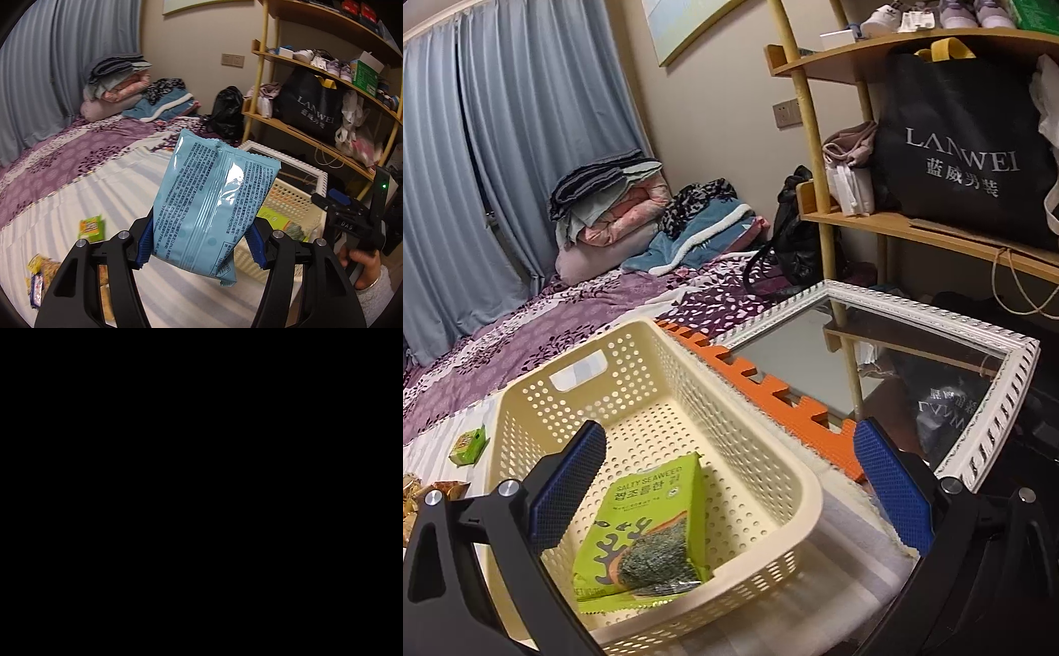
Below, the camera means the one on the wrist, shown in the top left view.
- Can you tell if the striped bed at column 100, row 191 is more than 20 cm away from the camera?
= Yes
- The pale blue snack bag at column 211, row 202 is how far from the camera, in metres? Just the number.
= 0.090
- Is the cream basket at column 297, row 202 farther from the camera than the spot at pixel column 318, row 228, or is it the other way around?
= cream basket at column 297, row 202
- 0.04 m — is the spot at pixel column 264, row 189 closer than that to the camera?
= No
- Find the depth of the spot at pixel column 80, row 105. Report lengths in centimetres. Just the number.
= 109.7
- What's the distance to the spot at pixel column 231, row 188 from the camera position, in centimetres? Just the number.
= 9.3
